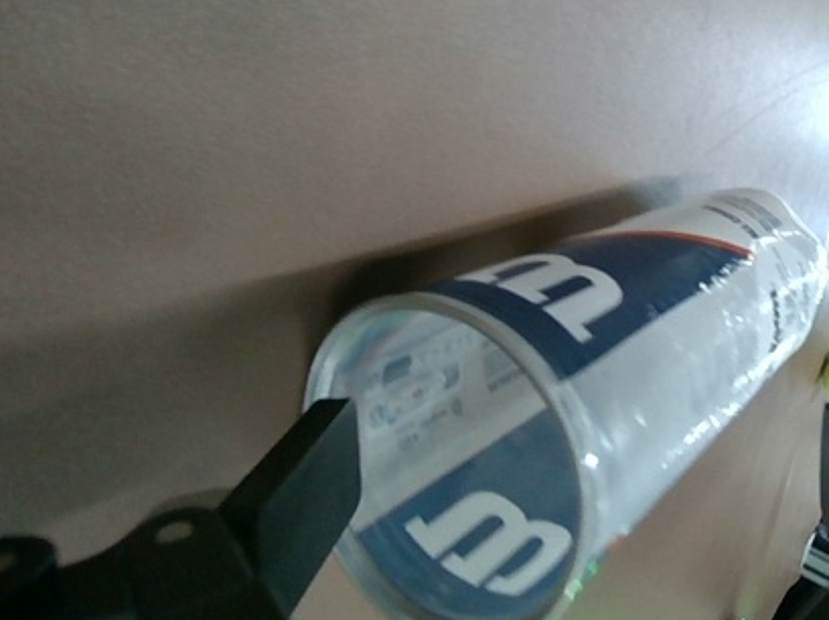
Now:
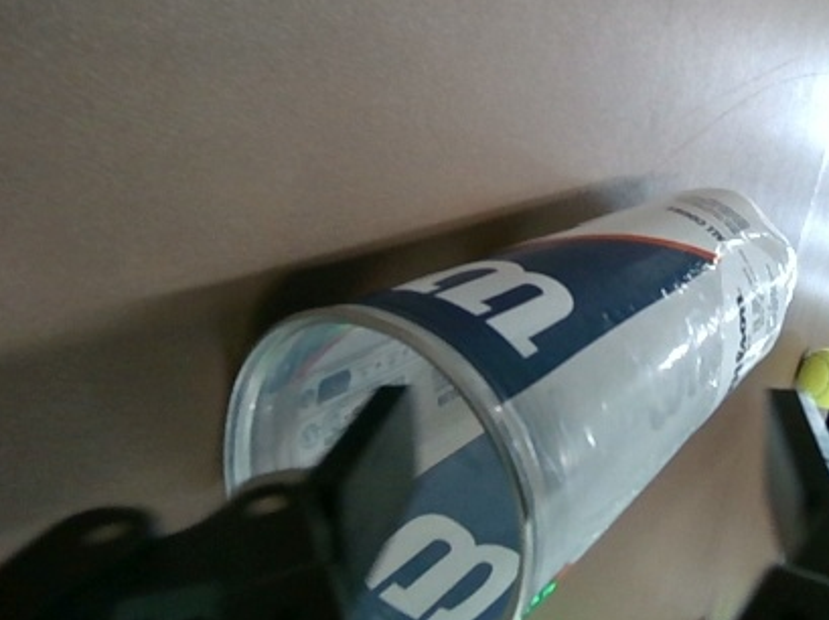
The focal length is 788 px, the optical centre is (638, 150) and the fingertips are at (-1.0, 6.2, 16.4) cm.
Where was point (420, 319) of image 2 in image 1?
[485, 305]
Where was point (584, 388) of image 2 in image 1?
[634, 372]
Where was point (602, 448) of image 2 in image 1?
[651, 429]
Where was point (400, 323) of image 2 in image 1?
[467, 309]
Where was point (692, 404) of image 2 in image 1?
[729, 392]
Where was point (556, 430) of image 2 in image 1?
[609, 410]
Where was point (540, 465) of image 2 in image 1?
[596, 441]
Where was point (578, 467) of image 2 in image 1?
[630, 445]
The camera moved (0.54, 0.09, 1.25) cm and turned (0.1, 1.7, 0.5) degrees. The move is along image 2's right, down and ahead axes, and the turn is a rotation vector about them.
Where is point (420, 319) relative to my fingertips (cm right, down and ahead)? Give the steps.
In image 1: (485, 305)
Lens distortion: small
Without the rotation = (485, 305) rotated by (-0.1, -1.7, -0.5) degrees = (462, 309)
Parallax in x = 462 - 420 = 42 px
Pixels from centre = 462 - 638 = -176 px
Depth = (focal length * move right - pixels from centre * move ahead) / parallax = (788 * 0.54 - (-176) * 1.25) / 42 = (425.52 - (-220)) / 42 = 645.52 / 42 = 15.4 cm
Right of the camera = (x - centre x) * depth / focal length = (420 - 638) * 15.4 / 788 = -4.3 cm
Down from the camera = (y - centre y) * depth / focal length = (319 - 150) * 15.4 / 788 = 3.3 cm
From the fingertips = (right, down, depth) - fingertips = (-4.3, 3.3, 15.4) - (-1.0, 6.2, 16.4) = (-3.3, -2.9, -1.0) cm
Between the fingers? no
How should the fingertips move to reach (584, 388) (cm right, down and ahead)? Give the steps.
In image 1: (634, 372)
Lens distortion: small
Without the rotation = (634, 372) rotated by (-0.1, -1.7, -0.5) degrees = (613, 374)
Parallax in x = 613 - 584 = 29 px
Pixels from centre = 613 - 638 = -25 px
Depth = (focal length * move right - pixels from centre * move ahead) / parallax = (788 * 0.54 - (-25) * 1.25) / 29 = (425.52 - (-31.25)) / 29 = 456.77 / 29 = 15.8 cm
Right of the camera = (x - centre x) * depth / focal length = (584 - 638) * 15.8 / 788 = -1.1 cm
Down from the camera = (y - centre y) * depth / focal length = (388 - 150) * 15.8 / 788 = 4.8 cm
From the fingertips = (right, down, depth) - fingertips = (-1.1, 4.8, 15.8) - (-1.0, 6.2, 16.4) = (-0.1, -1.4, -0.6) cm
Between the fingers? maybe
